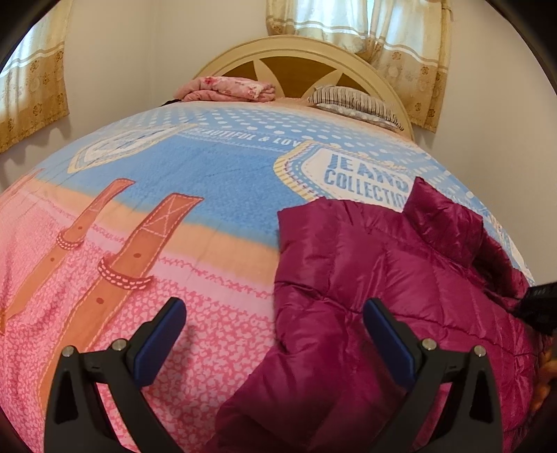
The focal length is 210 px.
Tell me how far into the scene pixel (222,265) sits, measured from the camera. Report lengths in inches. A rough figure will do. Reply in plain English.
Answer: I'd say 7 inches.
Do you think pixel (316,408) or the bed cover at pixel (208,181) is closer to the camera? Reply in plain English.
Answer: Pretty sure it's pixel (316,408).
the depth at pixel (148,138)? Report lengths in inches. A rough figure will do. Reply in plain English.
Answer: 16 inches.
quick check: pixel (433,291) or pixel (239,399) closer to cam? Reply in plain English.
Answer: Pixel (239,399) is in front.
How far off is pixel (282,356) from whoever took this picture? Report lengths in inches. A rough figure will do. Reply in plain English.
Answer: About 4 inches.
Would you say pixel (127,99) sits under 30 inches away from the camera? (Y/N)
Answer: N.
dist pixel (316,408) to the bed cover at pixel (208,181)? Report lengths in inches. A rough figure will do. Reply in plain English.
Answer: Approximately 11 inches.
